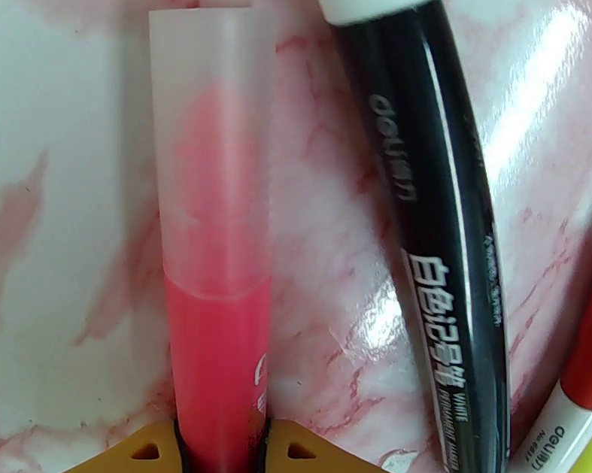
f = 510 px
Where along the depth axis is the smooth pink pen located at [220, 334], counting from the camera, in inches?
3 inches or so.

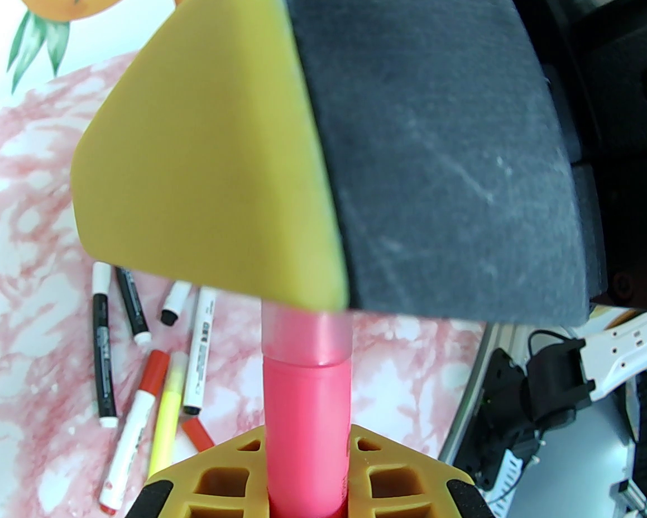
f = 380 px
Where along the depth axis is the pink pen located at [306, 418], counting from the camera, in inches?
2 inches or so.

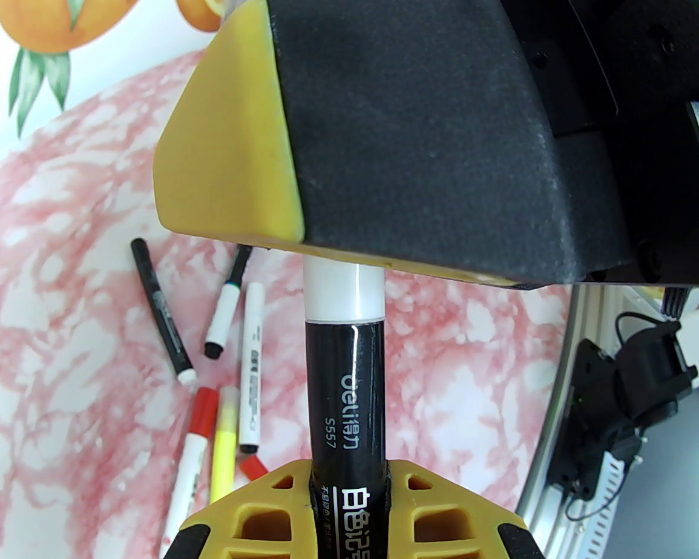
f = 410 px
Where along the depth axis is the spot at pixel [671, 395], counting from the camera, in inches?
10 inches or so.

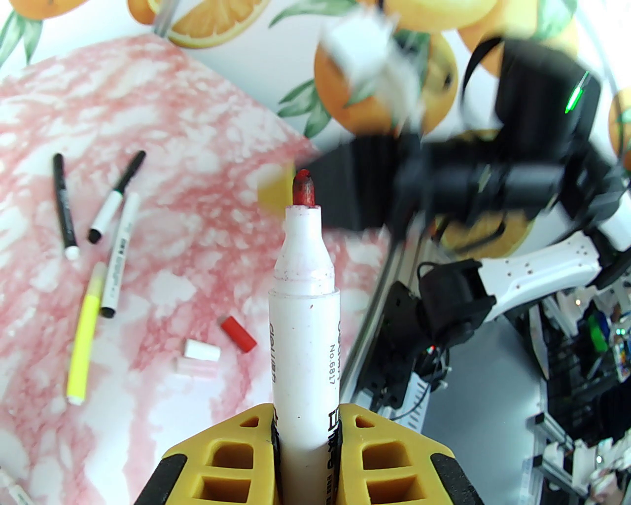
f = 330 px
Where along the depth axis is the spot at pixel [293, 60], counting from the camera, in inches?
22 inches or so.

